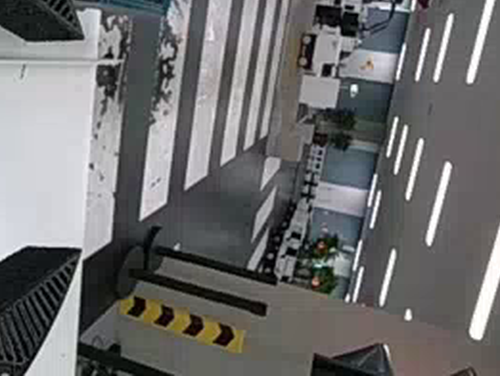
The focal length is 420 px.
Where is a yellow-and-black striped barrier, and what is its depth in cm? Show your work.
Location: (196, 327)
Edge pixels: (120, 302), (242, 343)
Span in pixels = √((242 − 120)² + (343 − 302)²) = 129 px
Physical span ≈ 78.7 cm
Distance from the camera = focal length × physical span ÷ span in pixels = 420 × 78.7 ÷ 129 = 256.2 cm
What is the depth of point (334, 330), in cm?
260.8
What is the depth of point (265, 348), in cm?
235.4
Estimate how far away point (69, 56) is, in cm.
52.1
